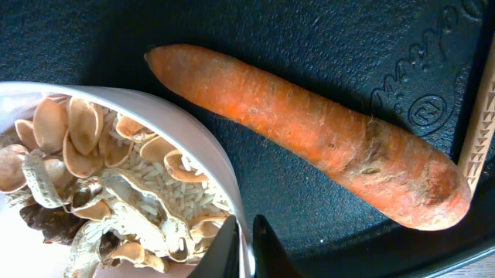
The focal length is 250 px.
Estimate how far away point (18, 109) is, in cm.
9.3
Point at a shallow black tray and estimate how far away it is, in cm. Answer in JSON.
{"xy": [387, 55], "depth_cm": 9.5}
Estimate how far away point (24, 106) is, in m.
0.093
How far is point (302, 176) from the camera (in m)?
0.119
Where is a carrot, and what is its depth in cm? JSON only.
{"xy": [399, 174], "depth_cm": 8.3}
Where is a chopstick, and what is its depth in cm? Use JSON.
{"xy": [476, 139], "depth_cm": 9.9}
